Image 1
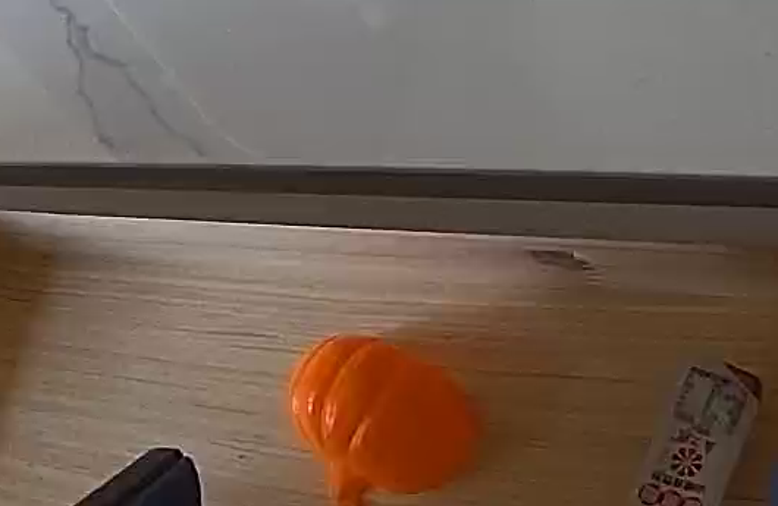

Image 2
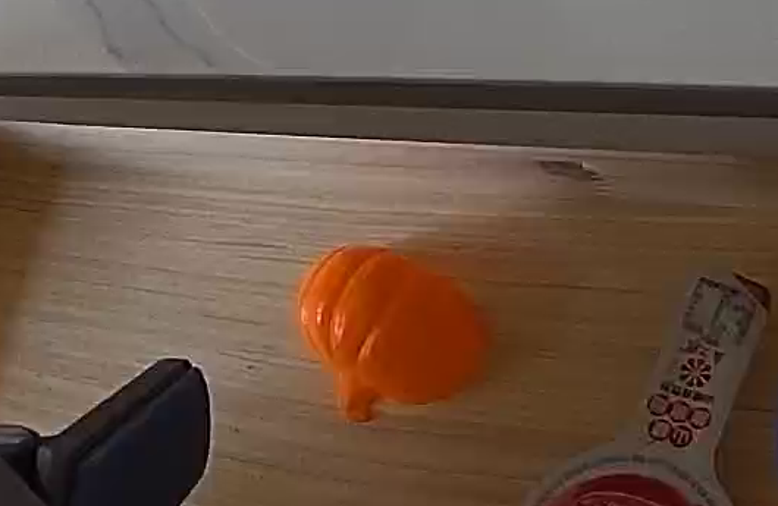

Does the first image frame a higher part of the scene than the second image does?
Yes
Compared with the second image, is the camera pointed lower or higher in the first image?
Higher
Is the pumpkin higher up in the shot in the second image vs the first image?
Yes
